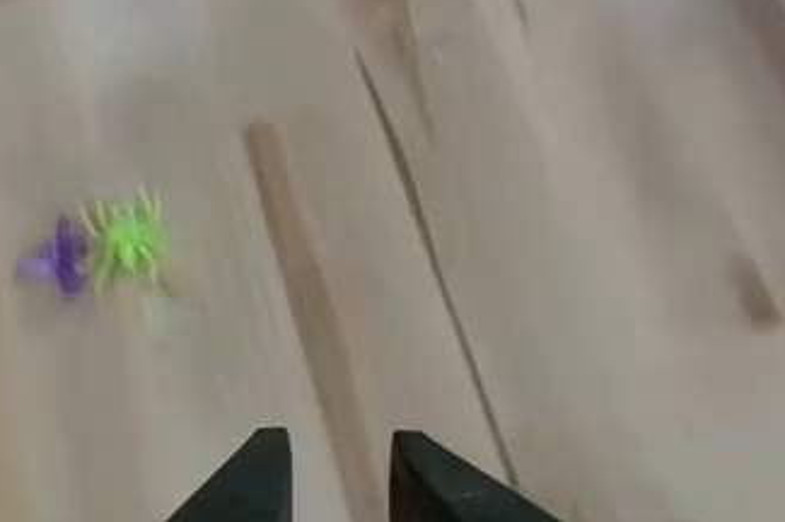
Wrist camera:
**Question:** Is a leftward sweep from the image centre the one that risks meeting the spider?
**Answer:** yes

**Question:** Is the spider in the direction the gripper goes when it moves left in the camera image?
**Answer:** yes

